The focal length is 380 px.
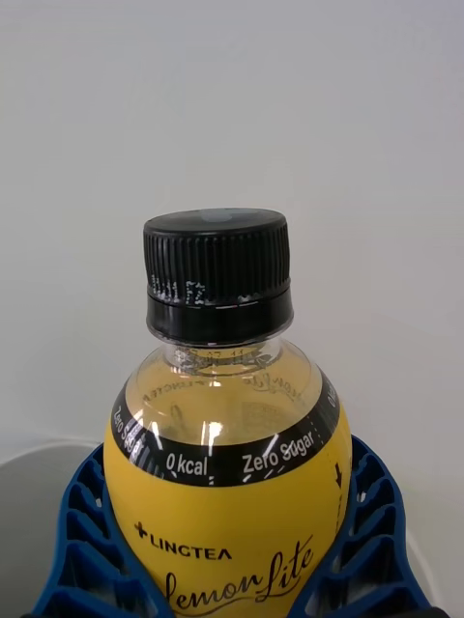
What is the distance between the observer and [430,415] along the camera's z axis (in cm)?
28.9

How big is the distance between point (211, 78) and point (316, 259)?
14.1 centimetres

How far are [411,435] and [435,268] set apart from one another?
0.438 ft

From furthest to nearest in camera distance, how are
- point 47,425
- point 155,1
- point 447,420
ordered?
point 47,425 → point 447,420 → point 155,1

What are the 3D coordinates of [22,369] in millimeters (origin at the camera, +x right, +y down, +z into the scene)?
(-192, 54, 354)

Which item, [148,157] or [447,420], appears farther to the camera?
[447,420]

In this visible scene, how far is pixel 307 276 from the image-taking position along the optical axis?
271mm

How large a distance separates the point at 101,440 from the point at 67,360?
3.88 inches

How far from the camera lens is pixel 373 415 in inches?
11.71

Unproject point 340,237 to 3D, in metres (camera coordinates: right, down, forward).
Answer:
(0.076, -0.051, 0.258)

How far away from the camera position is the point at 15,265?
0.996ft

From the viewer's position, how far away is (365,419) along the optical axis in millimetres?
300

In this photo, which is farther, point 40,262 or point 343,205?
point 40,262

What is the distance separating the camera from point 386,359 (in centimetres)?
28.0

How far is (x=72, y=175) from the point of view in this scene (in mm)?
274

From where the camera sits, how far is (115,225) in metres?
0.280

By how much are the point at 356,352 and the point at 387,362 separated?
24mm

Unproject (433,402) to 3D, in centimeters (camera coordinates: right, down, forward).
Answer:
(15.5, 6.8, 28.5)

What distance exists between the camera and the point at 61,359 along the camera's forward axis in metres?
0.339

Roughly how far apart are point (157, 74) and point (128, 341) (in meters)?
0.199

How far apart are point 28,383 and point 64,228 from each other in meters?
0.166

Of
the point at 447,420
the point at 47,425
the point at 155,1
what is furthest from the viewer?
the point at 47,425

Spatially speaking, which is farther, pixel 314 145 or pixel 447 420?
pixel 447 420
